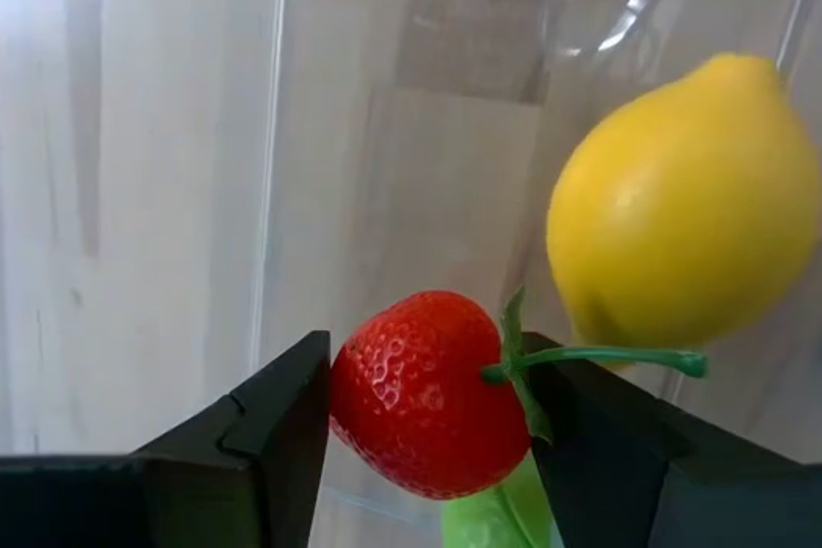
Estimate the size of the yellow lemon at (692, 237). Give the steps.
Actual size: about 4.2 cm
Edges: (626, 103), (738, 328)
Size in pixels = sqrt((738 - 626)^2 + (328 - 103)^2) = 251 px
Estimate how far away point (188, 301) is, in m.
0.167
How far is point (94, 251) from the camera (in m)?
0.174
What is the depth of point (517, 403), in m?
0.090
